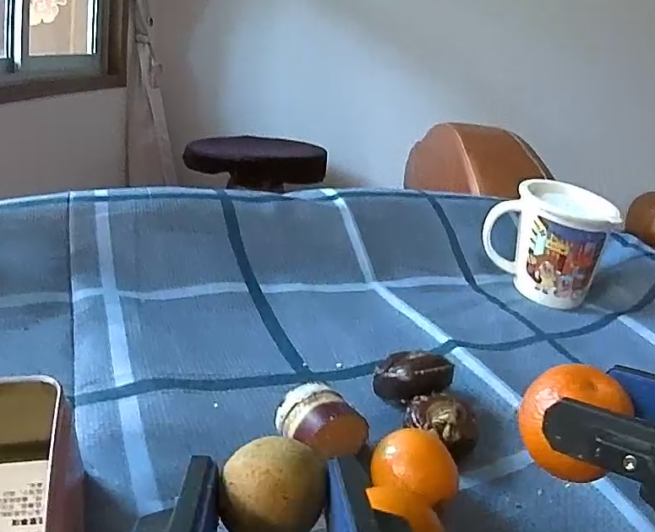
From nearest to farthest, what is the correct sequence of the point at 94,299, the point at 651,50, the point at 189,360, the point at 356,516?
the point at 356,516 → the point at 189,360 → the point at 94,299 → the point at 651,50

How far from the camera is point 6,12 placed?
1.43m

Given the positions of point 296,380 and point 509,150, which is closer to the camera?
point 296,380

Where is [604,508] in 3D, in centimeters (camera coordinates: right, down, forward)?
(14.0, 11.1, 20.8)

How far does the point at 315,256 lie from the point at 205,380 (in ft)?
0.58

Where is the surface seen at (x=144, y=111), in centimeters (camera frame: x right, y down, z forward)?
(-84.4, -75.8, 230.2)

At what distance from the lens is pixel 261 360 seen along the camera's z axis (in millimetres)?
306

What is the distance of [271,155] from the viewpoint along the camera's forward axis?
2.10m

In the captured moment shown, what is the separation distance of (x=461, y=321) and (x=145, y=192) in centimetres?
27.5

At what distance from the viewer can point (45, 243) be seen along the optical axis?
352 mm

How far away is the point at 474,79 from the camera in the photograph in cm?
239.1

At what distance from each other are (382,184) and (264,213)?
2.25 m

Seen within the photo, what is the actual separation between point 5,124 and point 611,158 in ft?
8.98

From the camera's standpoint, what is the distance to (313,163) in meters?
2.16

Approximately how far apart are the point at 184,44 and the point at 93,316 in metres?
2.50

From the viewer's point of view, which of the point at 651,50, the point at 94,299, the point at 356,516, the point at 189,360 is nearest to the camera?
the point at 356,516

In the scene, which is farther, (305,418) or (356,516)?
(305,418)

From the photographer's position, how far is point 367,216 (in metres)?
0.47

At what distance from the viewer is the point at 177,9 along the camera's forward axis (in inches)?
93.56

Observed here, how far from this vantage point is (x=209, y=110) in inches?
100.85

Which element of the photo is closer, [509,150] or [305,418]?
[305,418]

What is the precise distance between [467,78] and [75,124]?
180.4 centimetres

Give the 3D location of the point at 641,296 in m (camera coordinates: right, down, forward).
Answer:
(0.307, 0.019, 0.440)
